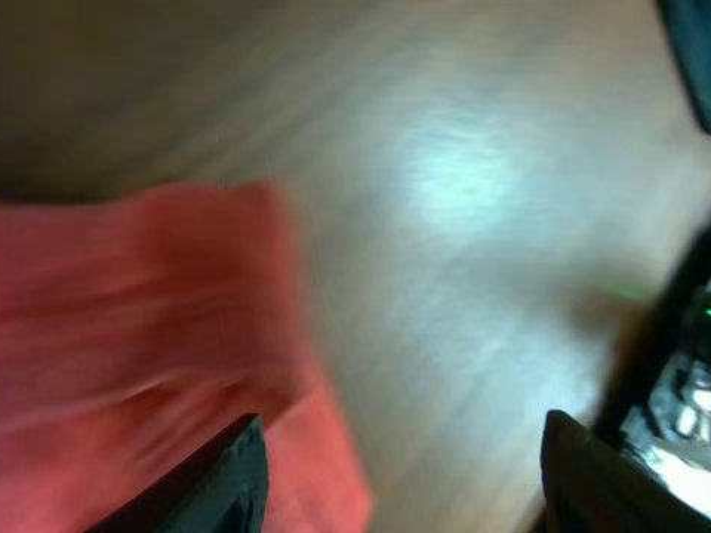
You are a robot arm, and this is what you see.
Tell me the along-axis distance from the gripper's tips to the orange-red fabric @ 120,338. Report lengths in millimetres. Roughly is fine.
=> 66 mm
is the orange-red fabric @ 120,338 more right than the gripper fingers
=> no
